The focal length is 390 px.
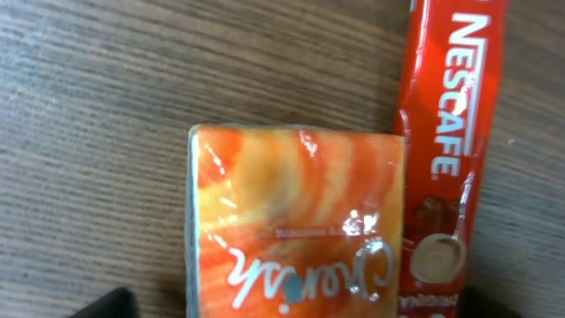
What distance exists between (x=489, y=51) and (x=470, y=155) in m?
0.03

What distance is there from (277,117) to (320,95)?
0.01 m

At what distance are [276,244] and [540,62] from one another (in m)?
0.11

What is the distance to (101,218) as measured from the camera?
107mm

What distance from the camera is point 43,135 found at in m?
0.10

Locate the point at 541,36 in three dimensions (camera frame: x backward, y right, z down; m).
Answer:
(-0.129, 0.089, -0.042)

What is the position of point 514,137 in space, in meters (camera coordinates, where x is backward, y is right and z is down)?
(-0.130, 0.080, -0.007)

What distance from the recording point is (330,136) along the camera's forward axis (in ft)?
0.29

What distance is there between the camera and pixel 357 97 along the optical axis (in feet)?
0.39

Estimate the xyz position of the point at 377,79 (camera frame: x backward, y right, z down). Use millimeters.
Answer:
(-119, 29, -25)

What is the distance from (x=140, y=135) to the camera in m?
0.11

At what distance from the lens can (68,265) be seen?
106 millimetres

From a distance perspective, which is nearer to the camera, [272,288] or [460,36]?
[272,288]

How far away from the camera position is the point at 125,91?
0.11 m

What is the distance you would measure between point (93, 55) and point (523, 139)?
13.8 cm

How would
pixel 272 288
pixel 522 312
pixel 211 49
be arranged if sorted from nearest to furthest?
pixel 272 288
pixel 211 49
pixel 522 312

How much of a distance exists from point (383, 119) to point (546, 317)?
102mm

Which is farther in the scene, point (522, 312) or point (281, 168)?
point (522, 312)

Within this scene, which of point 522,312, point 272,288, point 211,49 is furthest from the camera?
point 522,312

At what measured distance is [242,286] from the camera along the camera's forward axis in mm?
83

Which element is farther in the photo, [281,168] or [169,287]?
[169,287]

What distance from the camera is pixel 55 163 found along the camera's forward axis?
10.4 cm

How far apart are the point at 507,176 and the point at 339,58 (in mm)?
73
